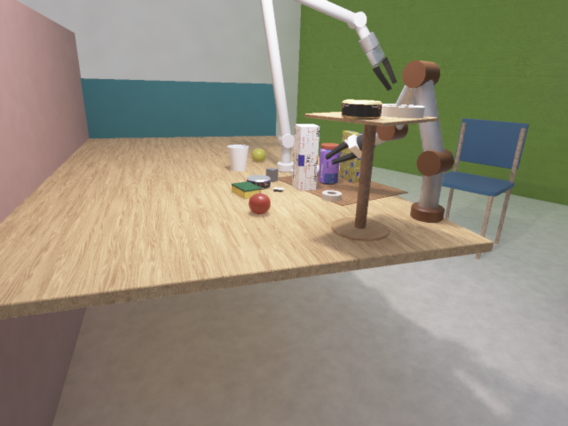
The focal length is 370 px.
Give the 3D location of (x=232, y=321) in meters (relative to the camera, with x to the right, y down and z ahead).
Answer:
(-0.242, 0.506, 1.745)

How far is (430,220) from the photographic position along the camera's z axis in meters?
1.03

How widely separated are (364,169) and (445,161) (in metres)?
0.25

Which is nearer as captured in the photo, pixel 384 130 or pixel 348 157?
pixel 384 130

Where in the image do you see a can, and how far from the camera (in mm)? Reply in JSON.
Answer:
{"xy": [260, 181], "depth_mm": 1285}

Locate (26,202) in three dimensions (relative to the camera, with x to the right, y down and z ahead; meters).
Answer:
(-0.754, -0.030, 1.096)

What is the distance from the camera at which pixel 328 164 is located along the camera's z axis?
1.35m

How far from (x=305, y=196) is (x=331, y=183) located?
0.18 m

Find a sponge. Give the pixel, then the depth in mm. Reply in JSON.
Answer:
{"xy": [245, 189], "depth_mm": 1190}

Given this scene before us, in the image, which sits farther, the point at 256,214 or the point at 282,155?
the point at 282,155

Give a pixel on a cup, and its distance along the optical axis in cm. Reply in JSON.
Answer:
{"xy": [238, 157], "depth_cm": 152.4}

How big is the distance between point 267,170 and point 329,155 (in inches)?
9.72

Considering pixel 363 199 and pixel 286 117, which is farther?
pixel 286 117

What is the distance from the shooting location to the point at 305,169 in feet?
4.18

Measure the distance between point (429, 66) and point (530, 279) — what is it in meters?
1.83

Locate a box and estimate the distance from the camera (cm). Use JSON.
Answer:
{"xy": [305, 156], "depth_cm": 125.8}

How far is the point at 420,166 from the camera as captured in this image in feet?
3.34

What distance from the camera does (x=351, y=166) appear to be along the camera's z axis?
55.25 inches

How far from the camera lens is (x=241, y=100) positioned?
244.7 centimetres

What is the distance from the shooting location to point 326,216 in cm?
105.7

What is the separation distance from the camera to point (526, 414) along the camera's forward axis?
1.30m
